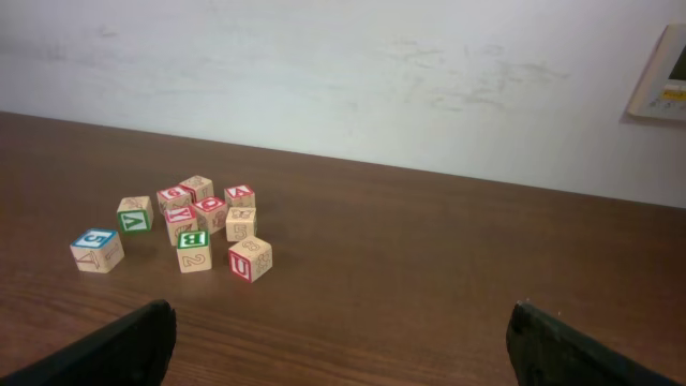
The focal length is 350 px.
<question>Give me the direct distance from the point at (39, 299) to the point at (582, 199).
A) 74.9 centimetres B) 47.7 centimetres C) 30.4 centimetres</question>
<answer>A)</answer>
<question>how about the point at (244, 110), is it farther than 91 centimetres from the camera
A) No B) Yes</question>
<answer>A)</answer>
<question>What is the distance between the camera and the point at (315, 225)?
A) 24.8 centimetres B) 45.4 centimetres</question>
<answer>B)</answer>
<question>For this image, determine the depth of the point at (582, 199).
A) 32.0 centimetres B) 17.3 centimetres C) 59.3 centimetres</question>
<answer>C)</answer>
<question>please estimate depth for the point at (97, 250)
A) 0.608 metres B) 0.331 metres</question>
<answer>B)</answer>
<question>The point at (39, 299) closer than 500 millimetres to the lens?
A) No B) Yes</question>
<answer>B)</answer>
